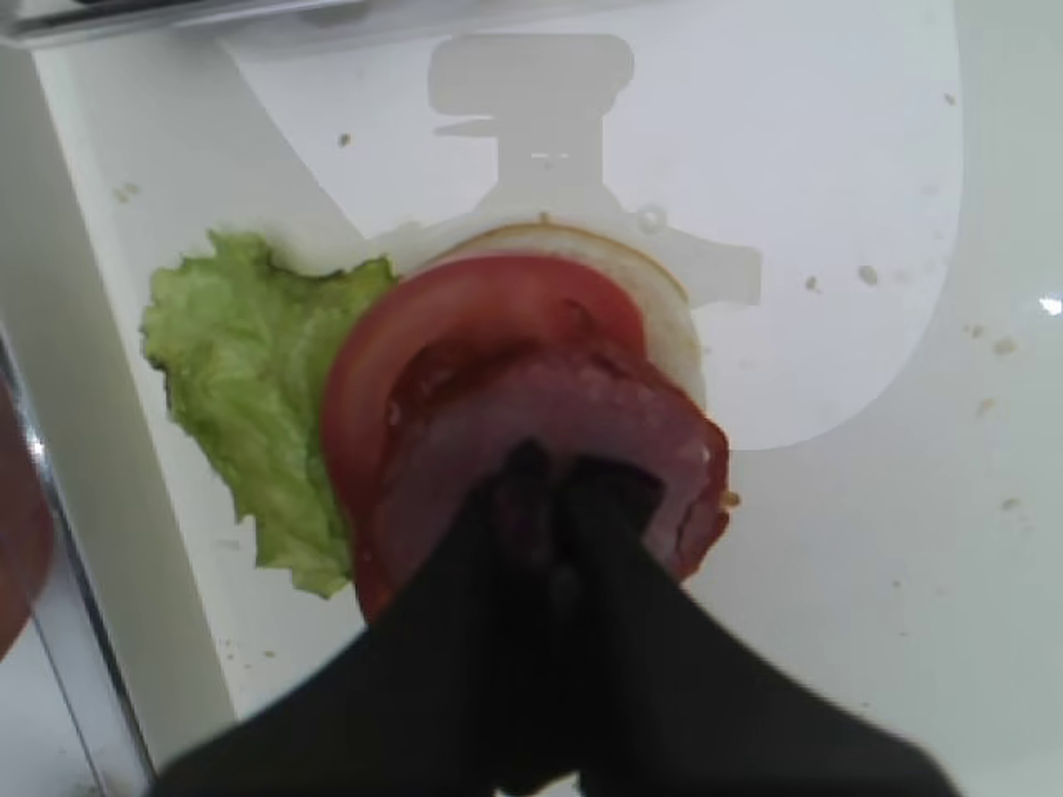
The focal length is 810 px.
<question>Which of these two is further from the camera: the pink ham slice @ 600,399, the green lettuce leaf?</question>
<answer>the green lettuce leaf</answer>
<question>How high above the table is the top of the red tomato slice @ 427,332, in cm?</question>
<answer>3.6 cm</answer>
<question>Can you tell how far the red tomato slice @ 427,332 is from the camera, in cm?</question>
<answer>14.0 cm</answer>
